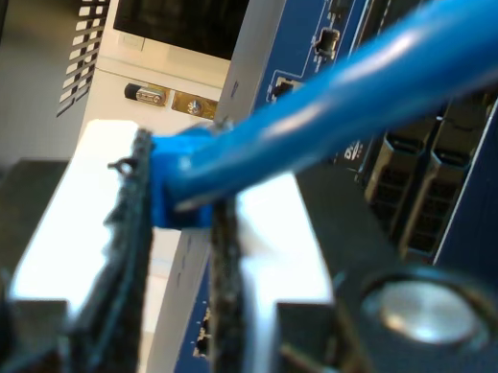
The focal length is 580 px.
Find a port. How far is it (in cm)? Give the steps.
Location: (326, 46)
Endpoints: (323, 57), (330, 28)
Size in the image = sqrt((330 - 323)^2 + (57 - 28)^2) = 30 px
Real size: about 1.7 cm
Depth = focal length * real size / size in the image = 580 * 1.7 / 30 = 32.9 cm
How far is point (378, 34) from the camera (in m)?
0.334
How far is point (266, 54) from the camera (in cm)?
34.5
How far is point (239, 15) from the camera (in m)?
2.749
